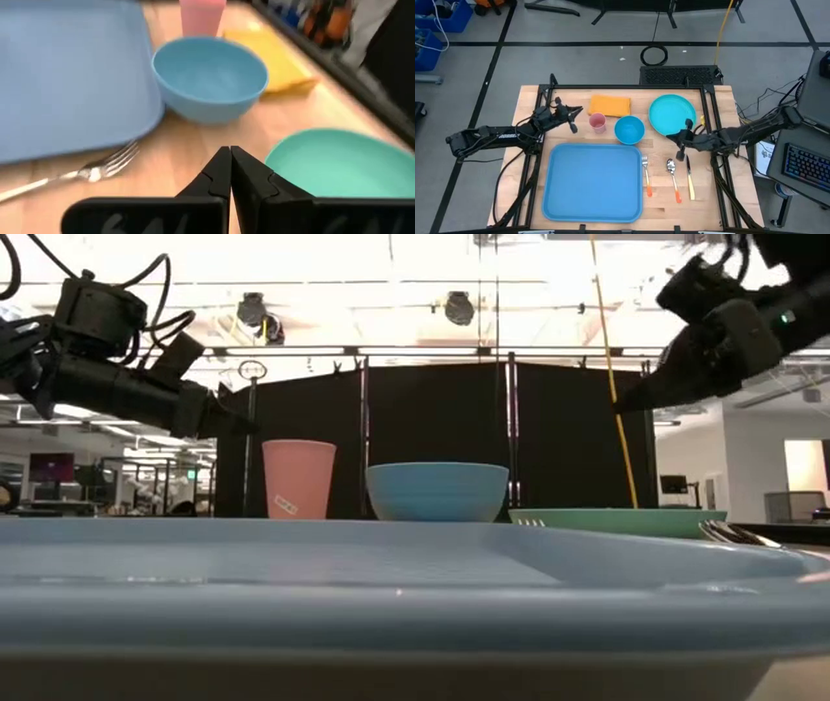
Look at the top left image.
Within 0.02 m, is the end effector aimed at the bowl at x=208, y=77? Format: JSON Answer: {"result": true}
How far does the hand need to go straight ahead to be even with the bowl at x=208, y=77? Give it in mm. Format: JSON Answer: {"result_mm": 231}
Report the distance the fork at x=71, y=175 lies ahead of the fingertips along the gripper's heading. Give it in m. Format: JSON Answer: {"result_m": 0.085}
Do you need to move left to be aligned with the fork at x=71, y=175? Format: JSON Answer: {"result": true}
